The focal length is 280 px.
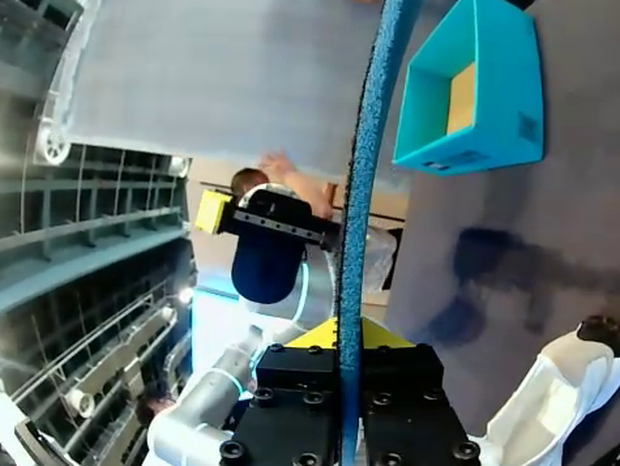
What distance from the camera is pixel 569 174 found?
234 millimetres

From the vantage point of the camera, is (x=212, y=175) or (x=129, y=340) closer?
(x=212, y=175)

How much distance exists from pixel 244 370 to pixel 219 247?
1469 mm

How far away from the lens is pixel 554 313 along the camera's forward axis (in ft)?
0.775

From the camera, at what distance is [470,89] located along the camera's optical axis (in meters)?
0.510

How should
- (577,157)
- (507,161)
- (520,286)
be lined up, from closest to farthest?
(577,157) → (520,286) → (507,161)

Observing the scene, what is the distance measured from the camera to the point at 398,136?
64.0 centimetres

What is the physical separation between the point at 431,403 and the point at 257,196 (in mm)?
233

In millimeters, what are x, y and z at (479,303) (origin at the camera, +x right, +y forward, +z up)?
(298, 414, -132)

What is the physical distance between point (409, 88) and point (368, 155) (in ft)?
2.330

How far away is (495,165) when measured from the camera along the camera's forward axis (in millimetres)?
396

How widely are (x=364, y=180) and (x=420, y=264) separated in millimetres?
712

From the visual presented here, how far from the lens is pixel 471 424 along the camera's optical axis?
32.7 centimetres

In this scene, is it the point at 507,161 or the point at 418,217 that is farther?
the point at 418,217

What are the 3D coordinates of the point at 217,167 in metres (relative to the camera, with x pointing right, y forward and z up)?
(-0.576, 1.586, 0.387)

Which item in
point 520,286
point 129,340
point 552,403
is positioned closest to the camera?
point 552,403

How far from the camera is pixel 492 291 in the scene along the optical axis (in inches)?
15.05

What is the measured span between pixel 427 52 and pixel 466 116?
0.191 meters

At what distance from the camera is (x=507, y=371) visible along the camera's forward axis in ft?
0.971

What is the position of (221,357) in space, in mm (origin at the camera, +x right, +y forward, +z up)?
(-178, 477, -239)

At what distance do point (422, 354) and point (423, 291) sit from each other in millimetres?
645

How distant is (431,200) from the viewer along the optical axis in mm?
701
